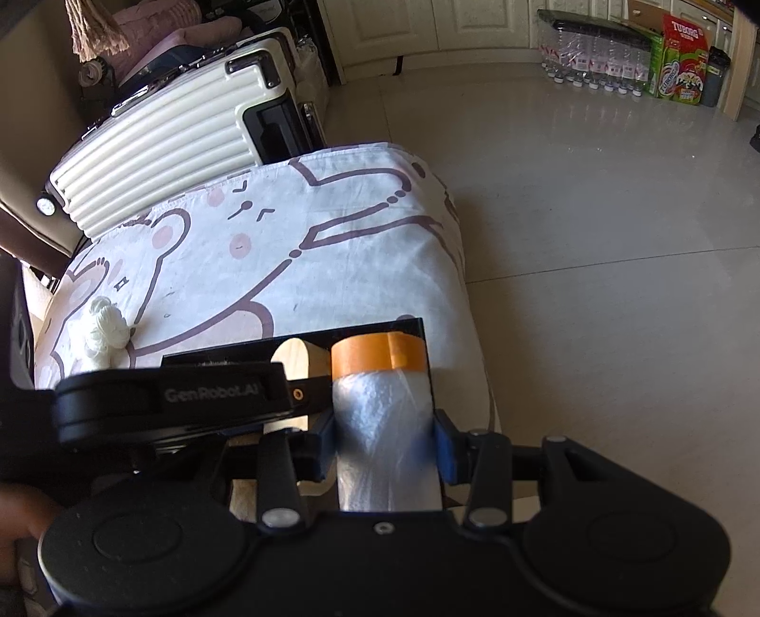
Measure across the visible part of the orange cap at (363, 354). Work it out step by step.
True size ≈ 3.4 cm
Edges: (331, 358), (425, 349)
Size in the image = √((425 - 331)² + (358 - 349)²) = 94 px
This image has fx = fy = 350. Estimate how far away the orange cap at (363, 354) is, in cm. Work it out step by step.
Distance = focal length × true size / size in the image = 350 × 3.4 / 94 = 12.7 cm
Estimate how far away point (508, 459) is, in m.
0.079
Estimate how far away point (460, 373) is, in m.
0.276
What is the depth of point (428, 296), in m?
0.306
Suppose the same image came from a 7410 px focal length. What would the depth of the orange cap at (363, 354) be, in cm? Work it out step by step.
Distance = focal length × true size / size in the image = 7410 × 3.4 / 94 = 268.0 cm
